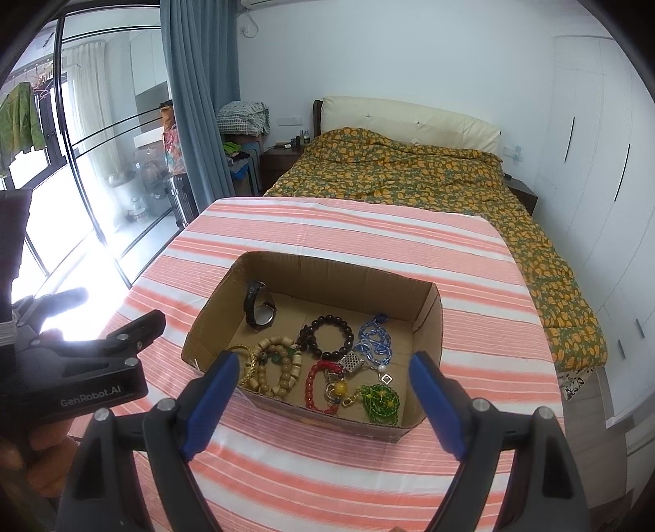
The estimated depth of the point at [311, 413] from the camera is 8.8 inches.
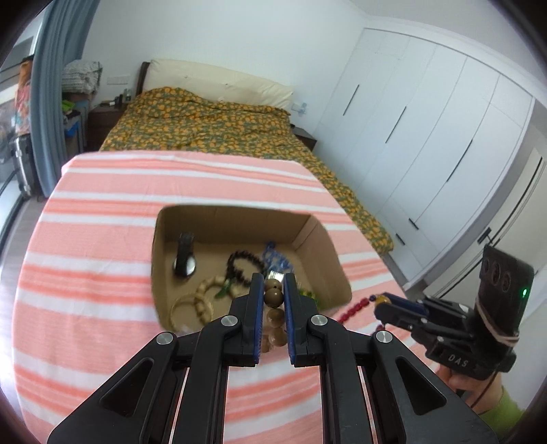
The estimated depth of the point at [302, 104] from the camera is 97.1 inches.
